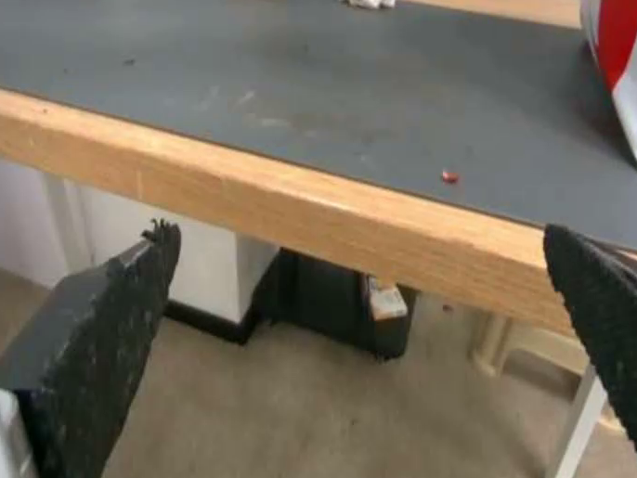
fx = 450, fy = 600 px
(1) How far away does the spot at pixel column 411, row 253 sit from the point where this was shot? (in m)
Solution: 0.197 metres
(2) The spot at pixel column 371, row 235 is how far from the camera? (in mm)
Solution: 201 millimetres
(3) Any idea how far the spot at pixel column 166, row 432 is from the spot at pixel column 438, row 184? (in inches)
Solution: 39.1 inches
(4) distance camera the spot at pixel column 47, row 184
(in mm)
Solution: 1198 millimetres
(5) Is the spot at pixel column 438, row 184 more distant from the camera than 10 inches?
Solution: no
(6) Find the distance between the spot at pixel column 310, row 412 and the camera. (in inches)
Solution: 44.0 inches
